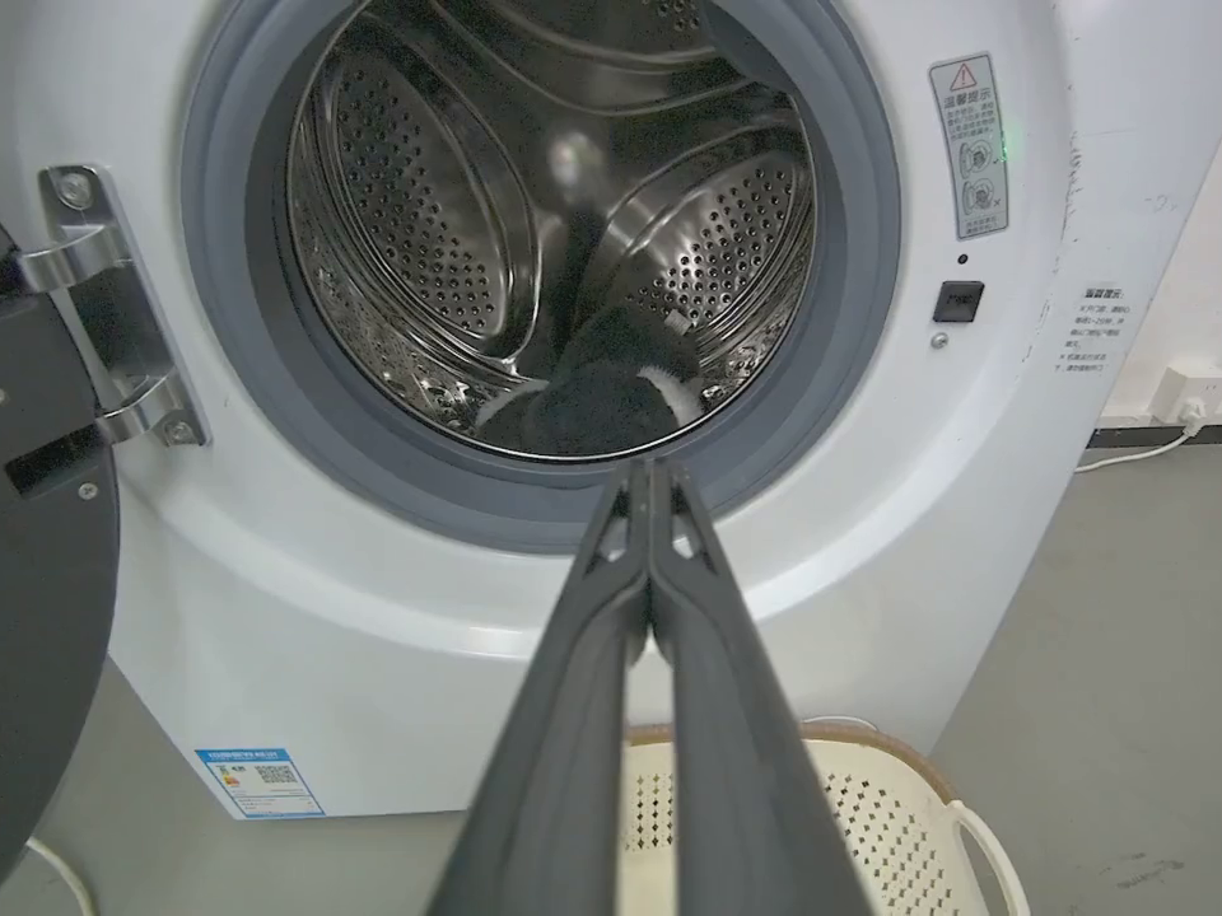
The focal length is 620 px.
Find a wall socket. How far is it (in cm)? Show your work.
Position in the image: (1194, 379)
Opposite edges: (1174, 425), (1204, 363)
Apparent span = √((1204 - 1174)² + (425 - 363)²) = 69 px
True span ≈ 10.8 cm
Distance = focal length · true span / apparent span = 620 · 10.8 / 69 = 97.0 cm
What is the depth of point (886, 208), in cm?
29.0
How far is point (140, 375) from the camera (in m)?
0.301
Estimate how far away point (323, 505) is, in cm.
36.1
